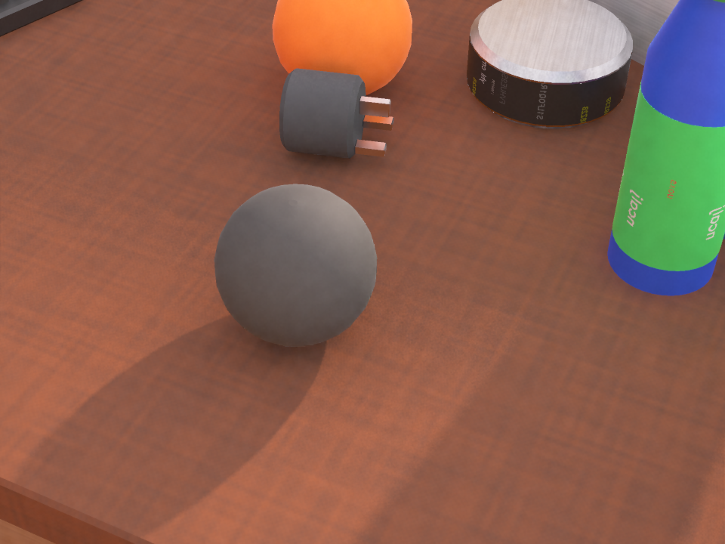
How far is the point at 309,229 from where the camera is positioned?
0.45m

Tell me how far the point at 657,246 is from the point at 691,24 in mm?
102

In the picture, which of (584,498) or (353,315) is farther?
(353,315)

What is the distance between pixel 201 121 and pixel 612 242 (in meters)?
0.22

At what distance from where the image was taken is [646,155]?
480 mm

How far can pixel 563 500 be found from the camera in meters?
0.44

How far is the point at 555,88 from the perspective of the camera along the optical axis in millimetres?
587

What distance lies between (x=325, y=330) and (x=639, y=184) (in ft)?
0.48

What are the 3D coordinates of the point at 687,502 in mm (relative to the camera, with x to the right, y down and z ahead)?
(121, 86, 438)

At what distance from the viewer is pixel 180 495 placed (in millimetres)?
440

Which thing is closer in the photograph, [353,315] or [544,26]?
[353,315]

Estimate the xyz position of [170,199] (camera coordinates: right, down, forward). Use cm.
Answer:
(-9.3, -3.5, 56.6)

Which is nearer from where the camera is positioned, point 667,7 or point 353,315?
point 353,315

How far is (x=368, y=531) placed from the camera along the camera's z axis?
428 mm

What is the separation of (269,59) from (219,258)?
8.63 inches

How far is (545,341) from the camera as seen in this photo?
19.63 inches

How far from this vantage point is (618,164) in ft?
1.93

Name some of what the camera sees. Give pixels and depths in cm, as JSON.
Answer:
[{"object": "plug", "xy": [331, 115], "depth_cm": 56.2}]
